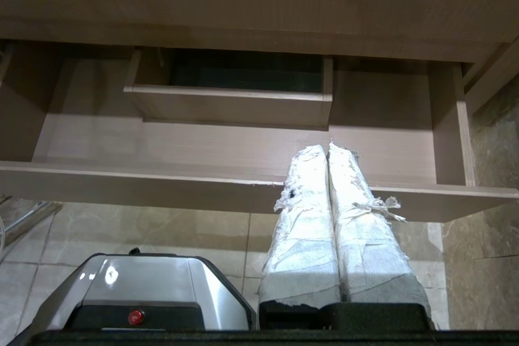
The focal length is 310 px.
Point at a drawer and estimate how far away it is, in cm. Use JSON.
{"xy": [179, 72], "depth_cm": 79.1}
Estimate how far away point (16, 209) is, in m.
0.889
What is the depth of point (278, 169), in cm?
69.8
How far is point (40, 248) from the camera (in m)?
0.885
